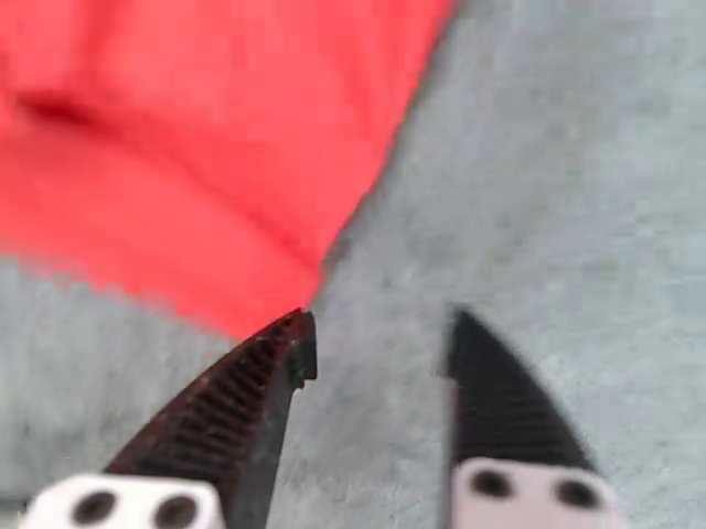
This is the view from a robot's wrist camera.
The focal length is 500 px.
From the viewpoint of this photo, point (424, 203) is 7.4 in away.
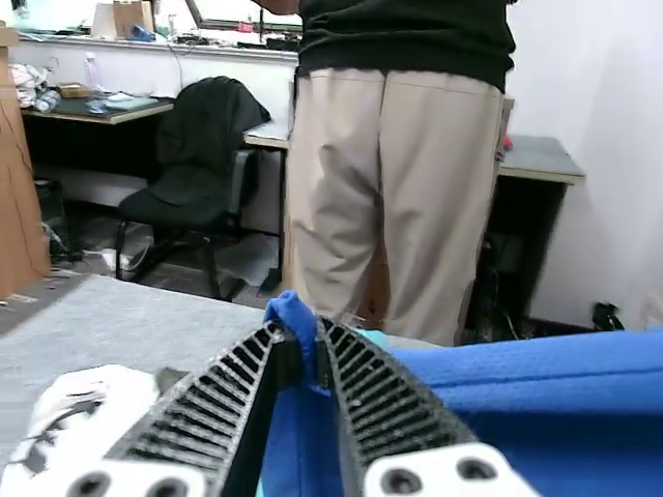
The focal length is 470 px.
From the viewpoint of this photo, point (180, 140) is 72.7 in away.
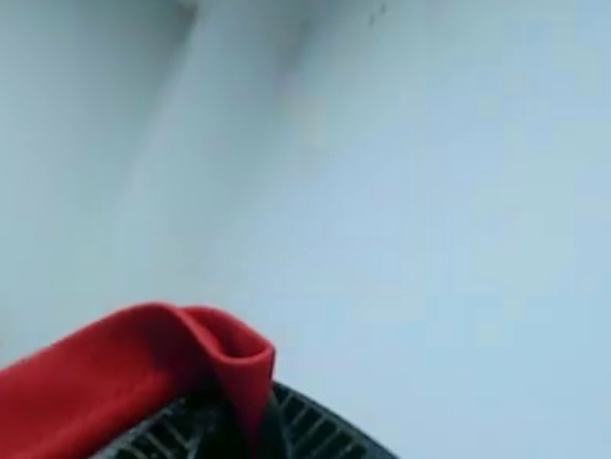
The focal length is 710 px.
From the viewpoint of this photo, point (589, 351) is 25.2 in away.
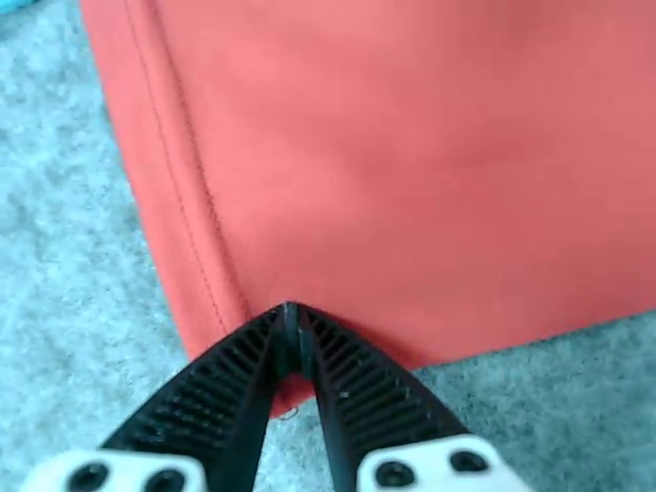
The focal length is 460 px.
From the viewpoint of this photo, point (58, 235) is 5.2 in away.
